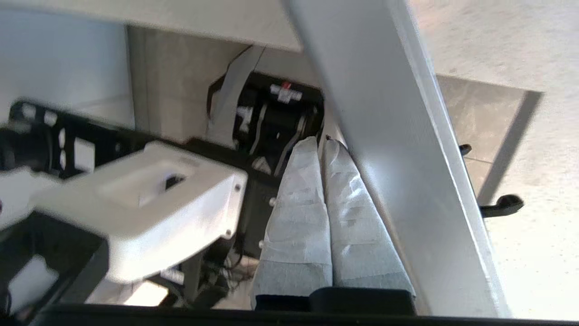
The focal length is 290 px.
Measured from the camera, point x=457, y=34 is 12.2 in away.
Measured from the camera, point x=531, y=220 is 14.8 in away.
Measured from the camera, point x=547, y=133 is 12.9 in away.
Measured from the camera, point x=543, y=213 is 14.5 in away.
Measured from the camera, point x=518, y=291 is 16.4 in away.
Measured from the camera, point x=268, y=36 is 14.1 in away.
